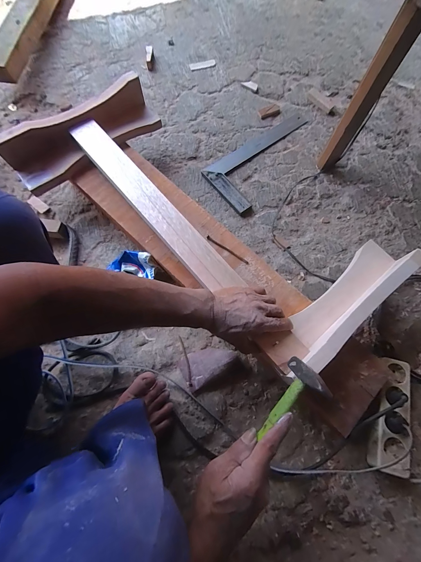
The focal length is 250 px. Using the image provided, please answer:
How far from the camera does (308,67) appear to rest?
0.776 meters

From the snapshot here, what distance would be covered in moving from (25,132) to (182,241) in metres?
0.377

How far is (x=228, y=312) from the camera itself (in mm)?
391

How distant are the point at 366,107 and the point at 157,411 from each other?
725 millimetres

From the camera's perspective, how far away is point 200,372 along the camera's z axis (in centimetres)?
49.9

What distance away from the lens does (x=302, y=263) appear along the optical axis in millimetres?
589

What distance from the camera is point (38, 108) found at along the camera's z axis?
2.422 feet

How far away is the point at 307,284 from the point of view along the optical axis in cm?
57.5

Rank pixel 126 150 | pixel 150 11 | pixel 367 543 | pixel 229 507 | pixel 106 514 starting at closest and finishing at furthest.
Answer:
pixel 106 514
pixel 229 507
pixel 367 543
pixel 126 150
pixel 150 11

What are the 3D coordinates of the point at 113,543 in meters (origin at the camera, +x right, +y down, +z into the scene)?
(-0.046, 0.124, 0.119)

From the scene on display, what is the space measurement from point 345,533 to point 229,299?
47.7 centimetres

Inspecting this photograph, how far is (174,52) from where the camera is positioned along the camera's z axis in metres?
0.793

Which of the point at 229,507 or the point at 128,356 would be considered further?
the point at 128,356

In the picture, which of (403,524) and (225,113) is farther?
(225,113)

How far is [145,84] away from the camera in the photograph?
2.466 ft

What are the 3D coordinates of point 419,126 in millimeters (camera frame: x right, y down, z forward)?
(602, -443, 717)

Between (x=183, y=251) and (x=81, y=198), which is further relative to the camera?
(x=81, y=198)

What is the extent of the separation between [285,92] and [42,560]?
0.979 meters

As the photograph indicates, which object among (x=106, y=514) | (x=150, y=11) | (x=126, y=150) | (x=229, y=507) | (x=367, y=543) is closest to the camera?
(x=106, y=514)

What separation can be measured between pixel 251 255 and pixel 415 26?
0.427 meters

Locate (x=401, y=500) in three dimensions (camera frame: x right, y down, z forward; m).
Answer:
(0.345, 0.398, 0.441)

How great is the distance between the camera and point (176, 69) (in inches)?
30.26

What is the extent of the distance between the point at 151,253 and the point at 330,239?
0.425 meters
